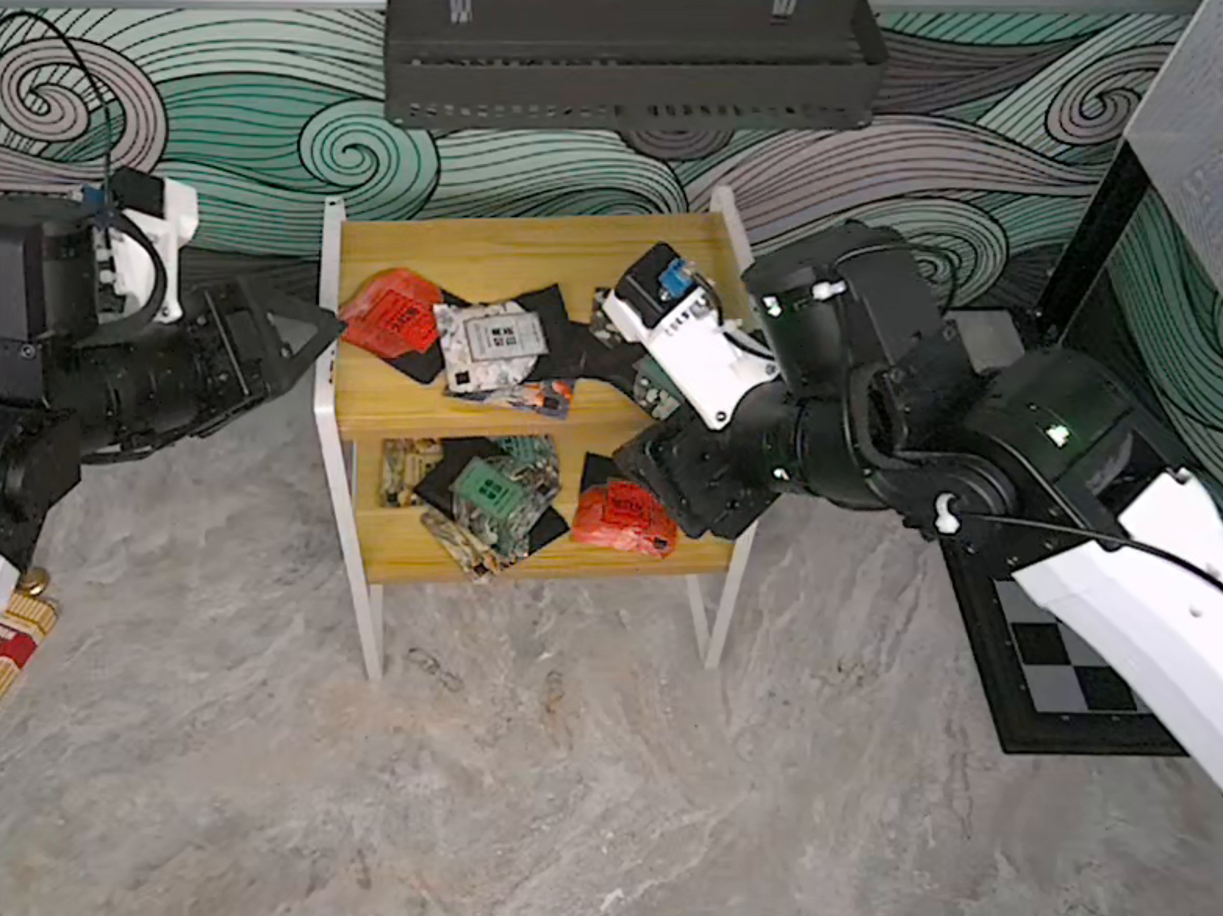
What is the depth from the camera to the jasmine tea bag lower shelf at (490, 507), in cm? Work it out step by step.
Edge pixels: (421, 507), (559, 507)
Real size ≈ 10.6 cm
Apparent size = 559 - 421 = 138 px
Focal length ≈ 1140 px
Depth = focal length · real size / apparent size = 1140 · 10.6 / 138 = 87.6 cm
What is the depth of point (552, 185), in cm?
115.6
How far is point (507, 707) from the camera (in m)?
0.946
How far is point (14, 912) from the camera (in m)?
0.835
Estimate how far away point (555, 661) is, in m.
0.976
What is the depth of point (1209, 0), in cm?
88.3
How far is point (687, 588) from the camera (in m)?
1.019
